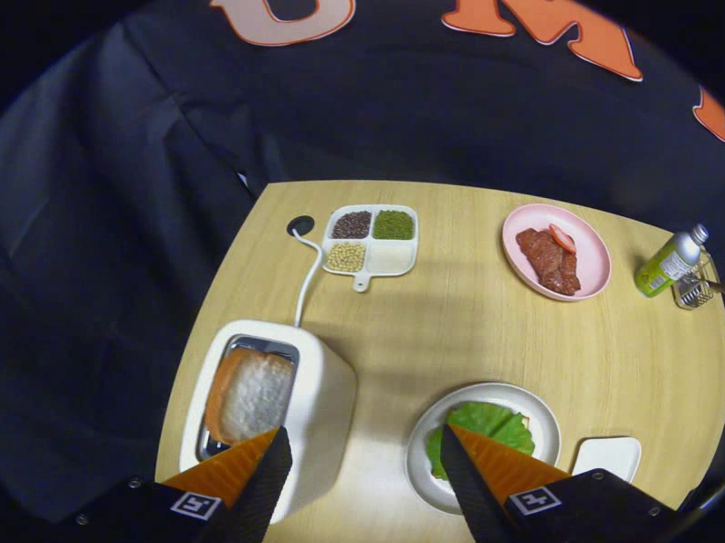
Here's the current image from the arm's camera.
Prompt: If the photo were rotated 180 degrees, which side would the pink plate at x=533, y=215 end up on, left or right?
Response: left

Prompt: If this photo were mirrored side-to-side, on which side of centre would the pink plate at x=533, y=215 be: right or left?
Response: left

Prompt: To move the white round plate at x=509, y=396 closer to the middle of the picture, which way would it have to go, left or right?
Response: left

